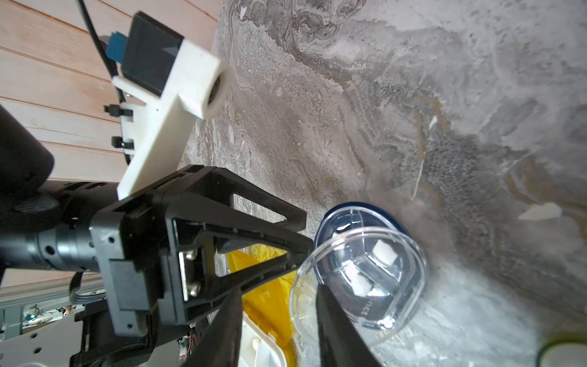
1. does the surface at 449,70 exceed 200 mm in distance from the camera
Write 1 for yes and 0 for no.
0
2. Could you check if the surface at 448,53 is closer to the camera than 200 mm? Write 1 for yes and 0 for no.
1
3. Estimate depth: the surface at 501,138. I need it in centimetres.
About 10.4 cm.
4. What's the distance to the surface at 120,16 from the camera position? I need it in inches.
Estimated at 13.6 in.
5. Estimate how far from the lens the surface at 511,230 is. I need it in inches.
Around 3.9 in.
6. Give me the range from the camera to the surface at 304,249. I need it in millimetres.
112 mm or so.
